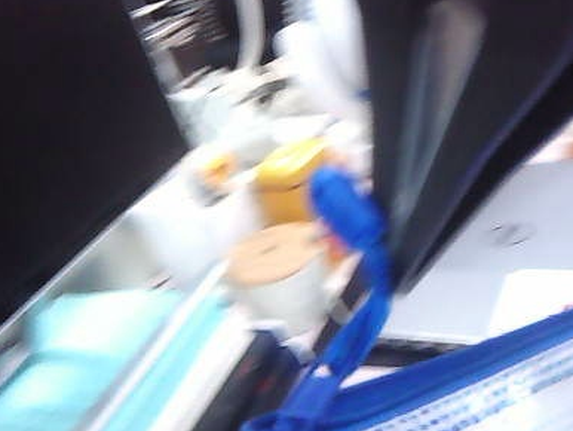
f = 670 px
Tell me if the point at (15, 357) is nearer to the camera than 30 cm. Nope
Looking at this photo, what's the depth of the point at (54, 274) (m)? About 0.50 m
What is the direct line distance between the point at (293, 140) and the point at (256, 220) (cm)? About 10 cm
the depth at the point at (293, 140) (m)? About 0.76 m
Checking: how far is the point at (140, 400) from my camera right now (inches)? About 19 in
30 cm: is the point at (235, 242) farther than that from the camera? Yep
